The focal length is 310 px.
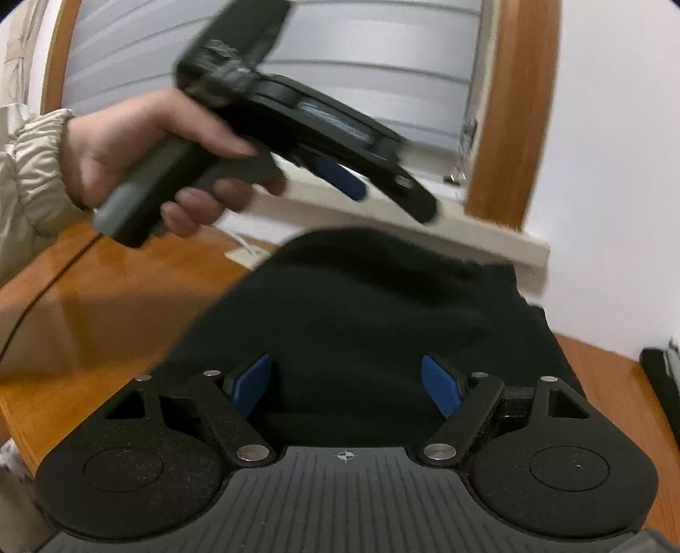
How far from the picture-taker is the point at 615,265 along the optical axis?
0.308 m

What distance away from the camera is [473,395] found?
8.0 cm

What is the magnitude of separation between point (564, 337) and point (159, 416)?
45.7cm

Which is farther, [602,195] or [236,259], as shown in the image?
[236,259]

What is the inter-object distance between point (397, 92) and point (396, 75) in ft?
0.077

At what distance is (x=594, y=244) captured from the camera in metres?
0.308

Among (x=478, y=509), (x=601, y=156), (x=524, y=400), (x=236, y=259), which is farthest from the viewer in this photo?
(x=236, y=259)

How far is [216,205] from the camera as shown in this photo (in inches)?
6.34

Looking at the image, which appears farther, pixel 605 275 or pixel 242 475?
pixel 605 275

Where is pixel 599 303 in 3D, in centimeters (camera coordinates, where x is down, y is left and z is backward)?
(1.9, -34.5, -33.2)

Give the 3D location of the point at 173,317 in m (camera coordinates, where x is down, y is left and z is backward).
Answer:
(0.030, 0.184, -0.305)

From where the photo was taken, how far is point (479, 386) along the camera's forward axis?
84 mm

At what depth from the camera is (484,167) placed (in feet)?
1.024

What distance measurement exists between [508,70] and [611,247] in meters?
0.254

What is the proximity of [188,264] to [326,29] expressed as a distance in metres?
0.371

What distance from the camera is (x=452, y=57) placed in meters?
0.310

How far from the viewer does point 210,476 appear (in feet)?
0.159
